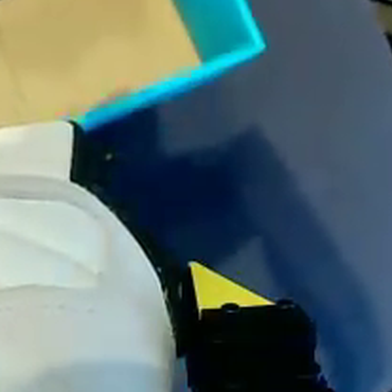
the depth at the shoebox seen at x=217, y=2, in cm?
The shoebox seen at x=217, y=2 sits about 35.4 centimetres away.
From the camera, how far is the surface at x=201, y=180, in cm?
The depth is 47.6 centimetres.
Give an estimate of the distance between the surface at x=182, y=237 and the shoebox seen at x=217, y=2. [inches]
The distance is about 10.6 inches.
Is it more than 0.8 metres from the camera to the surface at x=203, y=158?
No
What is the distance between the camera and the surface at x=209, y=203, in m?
Depth: 0.482 metres.
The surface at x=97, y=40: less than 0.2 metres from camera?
No
